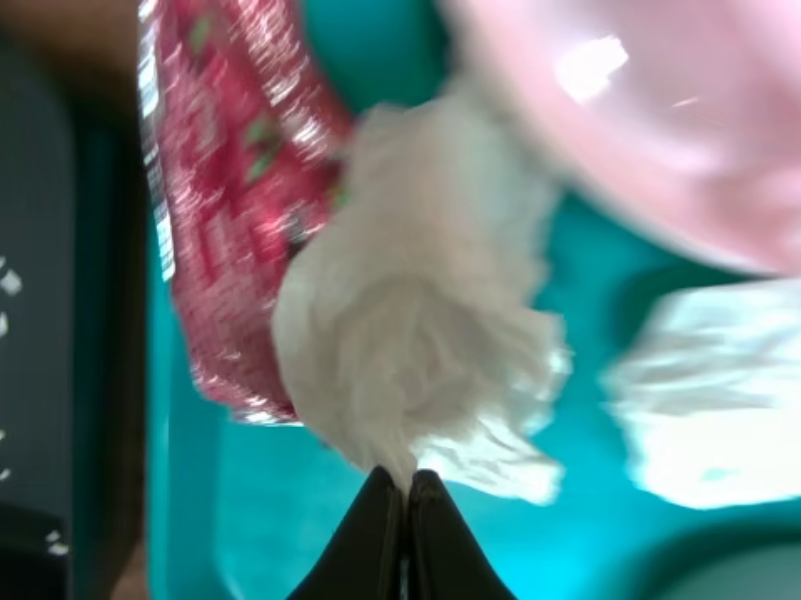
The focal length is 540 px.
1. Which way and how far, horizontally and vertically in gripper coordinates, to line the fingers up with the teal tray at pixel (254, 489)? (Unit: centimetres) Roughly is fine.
left by 5 / down by 6
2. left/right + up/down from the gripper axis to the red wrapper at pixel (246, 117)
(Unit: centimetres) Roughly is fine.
left by 3 / up by 6
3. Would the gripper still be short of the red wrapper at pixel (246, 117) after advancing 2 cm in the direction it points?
Yep.
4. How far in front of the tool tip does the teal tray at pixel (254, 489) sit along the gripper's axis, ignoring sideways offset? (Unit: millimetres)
55
